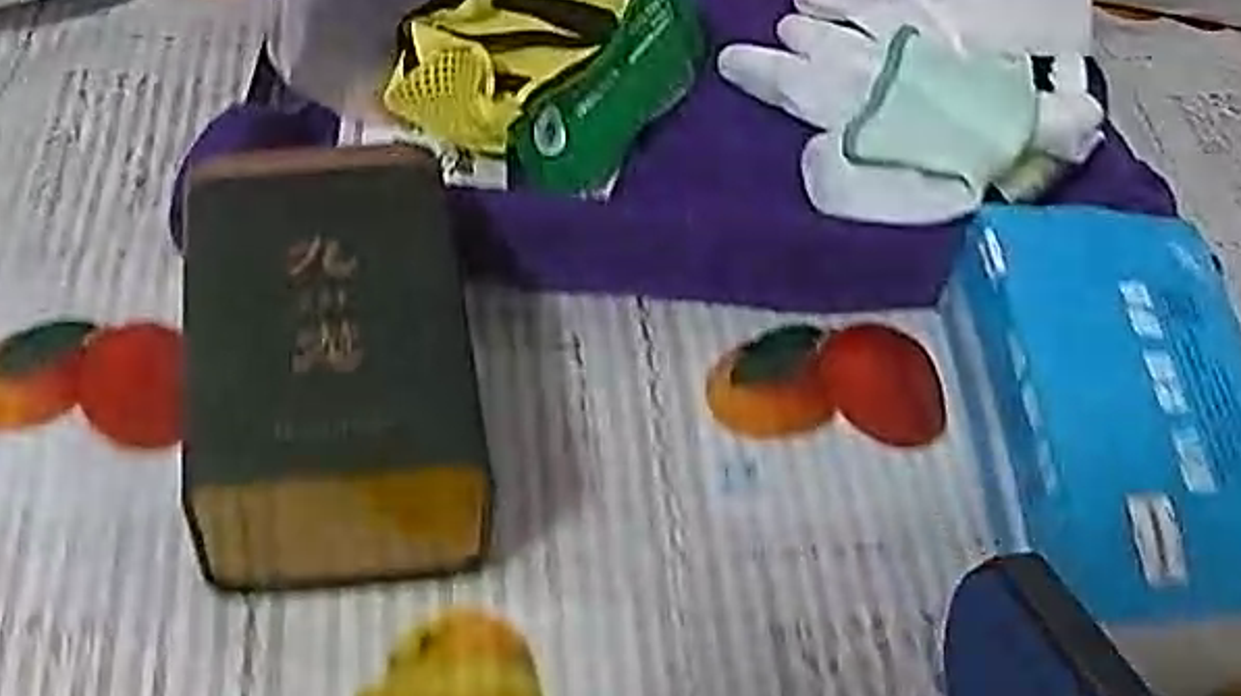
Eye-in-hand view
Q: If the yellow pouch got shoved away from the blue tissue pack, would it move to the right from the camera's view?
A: no
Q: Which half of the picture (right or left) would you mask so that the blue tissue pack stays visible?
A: left
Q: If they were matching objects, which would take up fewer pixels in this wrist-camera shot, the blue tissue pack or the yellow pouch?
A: the yellow pouch
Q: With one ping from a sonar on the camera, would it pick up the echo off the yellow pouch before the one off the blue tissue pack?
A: no
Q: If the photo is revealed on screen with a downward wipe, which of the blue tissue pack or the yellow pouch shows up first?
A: the yellow pouch
